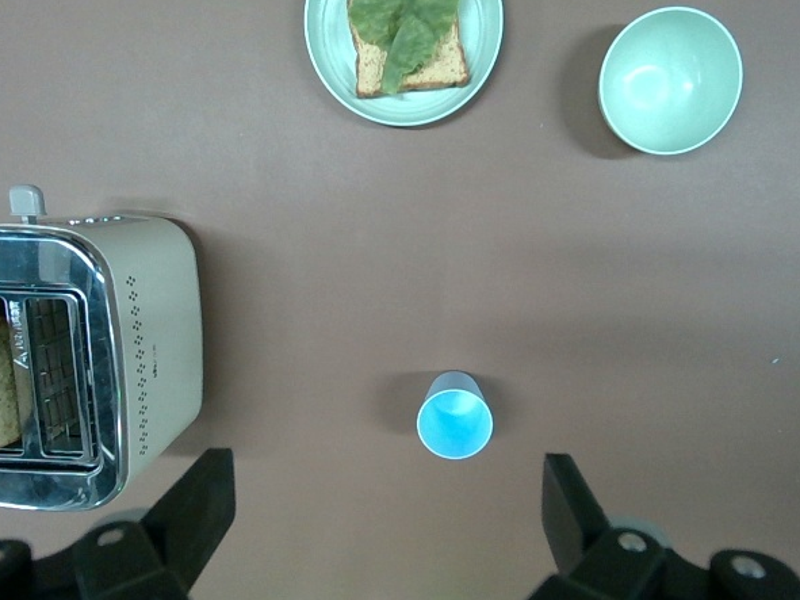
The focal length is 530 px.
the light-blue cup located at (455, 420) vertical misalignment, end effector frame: Down: 12.9 centimetres.
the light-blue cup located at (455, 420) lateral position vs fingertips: Right: 4.7 centimetres.
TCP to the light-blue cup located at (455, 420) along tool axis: 41.8 centimetres.
